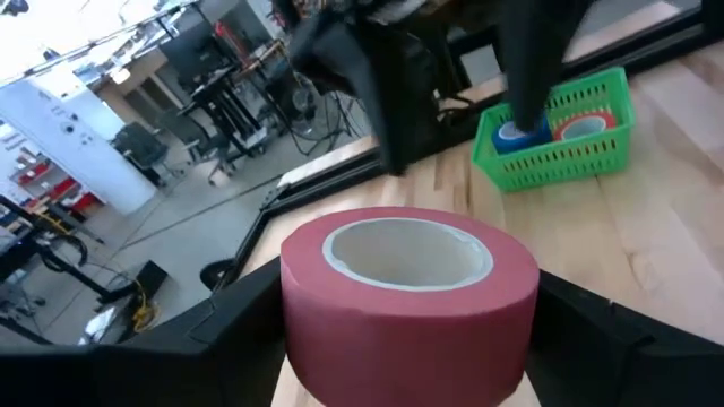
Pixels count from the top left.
### Measuring how far the pink tape roll located at (380, 256) is from the red tape roll located at (589, 123), with the tape's end hooked on the pink tape roll located at (380, 256), which way does the tape run across the photo: right or left? Return JSON.
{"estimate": "right"}

### If a cloth were dragged sideways across the view toward the right, which would be the final one it met, the pink tape roll located at (380, 256) or the blue roll located at (511, 140)? Return JSON.
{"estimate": "the blue roll"}

### Plotting raw top-origin pixel (x, y) centers on a standard y-up chart, which point sits nearer the chart's bottom, the pink tape roll located at (380, 256) or the red tape roll located at (589, 123)? Return JSON.
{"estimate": "the red tape roll"}

### Taking x to grow rightward, would the offset dx = x_centre - x_object for the blue roll located at (511, 140) be positive or negative? Return JSON.
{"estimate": "negative"}

### With fake shallow focus locked on the nearest part of the scene, which of the blue roll located at (511, 140) or the pink tape roll located at (380, 256) would look crisper? Return JSON.
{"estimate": "the pink tape roll"}

